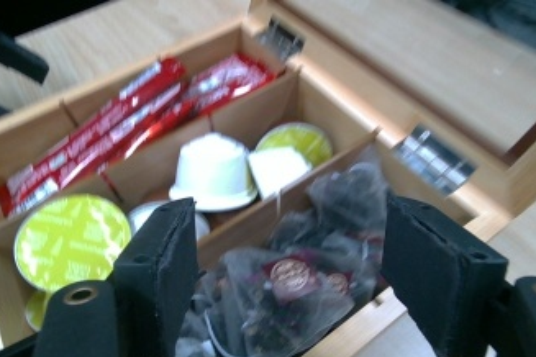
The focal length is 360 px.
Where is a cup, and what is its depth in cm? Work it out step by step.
Location: (213, 176)
Endpoints: (213, 133), (213, 210)
Size in the image = 210 - 133 = 77 px
Actual size ≈ 4.5 cm
Distance = focal length · actual size / size in the image = 360 · 4.5 / 77 = 21.0 cm
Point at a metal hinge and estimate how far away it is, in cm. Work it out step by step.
Location: (430, 159)
Endpoints: (407, 139), (463, 184)
Size in the image = √((463 - 407)² + (184 - 139)²) = 72 px
Actual size ≈ 3.7 cm
Distance = focal length · actual size / size in the image = 360 · 3.7 / 72 = 18.5 cm
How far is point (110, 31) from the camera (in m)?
0.393
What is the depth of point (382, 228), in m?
0.183
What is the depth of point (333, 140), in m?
0.234
